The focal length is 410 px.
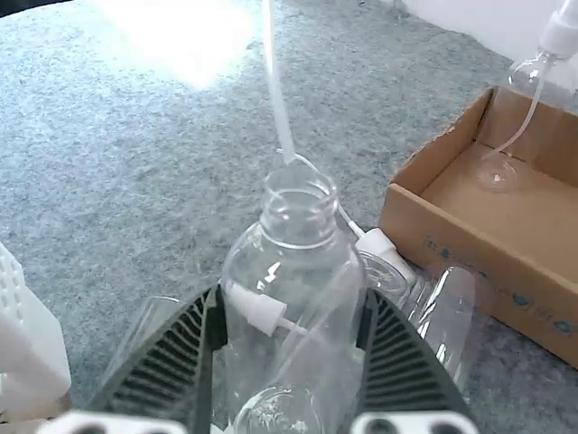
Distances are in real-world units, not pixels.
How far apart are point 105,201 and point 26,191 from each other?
2.55 inches

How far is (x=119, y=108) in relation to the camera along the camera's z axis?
37.5 centimetres

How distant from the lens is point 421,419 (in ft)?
0.246

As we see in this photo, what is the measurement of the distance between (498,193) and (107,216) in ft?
0.983

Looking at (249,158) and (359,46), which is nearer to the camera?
(249,158)

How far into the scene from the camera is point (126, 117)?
36.7 centimetres

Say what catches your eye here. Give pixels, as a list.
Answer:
- clear open-necked plastic bottle (294, 254)

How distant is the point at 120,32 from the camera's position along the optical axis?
0.476 m

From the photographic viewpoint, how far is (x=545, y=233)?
302 millimetres

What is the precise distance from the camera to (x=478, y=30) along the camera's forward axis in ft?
1.688

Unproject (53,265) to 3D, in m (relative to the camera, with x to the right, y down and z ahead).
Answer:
(-0.157, 0.030, 0.264)

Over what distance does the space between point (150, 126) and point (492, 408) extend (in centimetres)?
32.7

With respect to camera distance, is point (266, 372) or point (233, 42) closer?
point (266, 372)

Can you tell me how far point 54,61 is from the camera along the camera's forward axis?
1.406ft

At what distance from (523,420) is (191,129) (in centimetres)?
31.3

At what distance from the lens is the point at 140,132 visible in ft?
1.160

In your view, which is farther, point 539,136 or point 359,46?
point 359,46

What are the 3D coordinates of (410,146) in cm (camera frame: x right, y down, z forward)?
(10.1, -6.4, 36.4)
